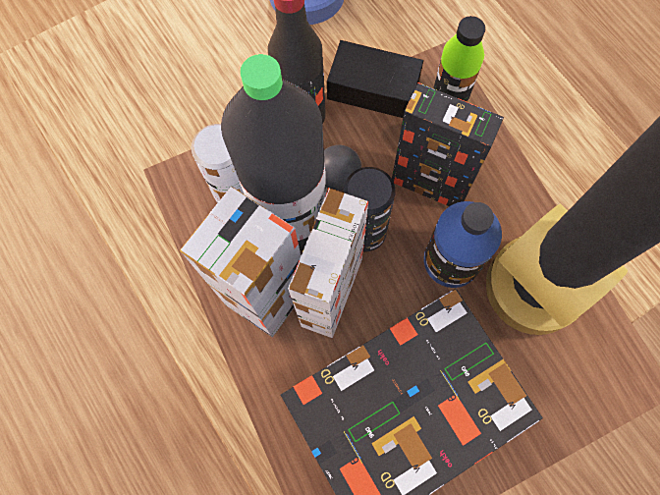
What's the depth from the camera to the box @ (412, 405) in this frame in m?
Seen from the camera, the box @ (412, 405) lies at a depth of 0.62 metres.
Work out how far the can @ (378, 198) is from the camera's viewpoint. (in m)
Seen from the camera, the can @ (378, 198) lies at a depth of 0.61 metres.
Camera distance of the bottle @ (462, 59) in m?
From the lens, the bottle @ (462, 59) is about 0.68 metres away.
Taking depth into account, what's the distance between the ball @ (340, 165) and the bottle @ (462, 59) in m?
Going straight from the ball @ (340, 165) to the bottle @ (462, 59) covers 0.18 metres.
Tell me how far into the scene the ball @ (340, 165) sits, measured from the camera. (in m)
In this image, the depth of the ball @ (340, 165) is roughly 0.71 metres.
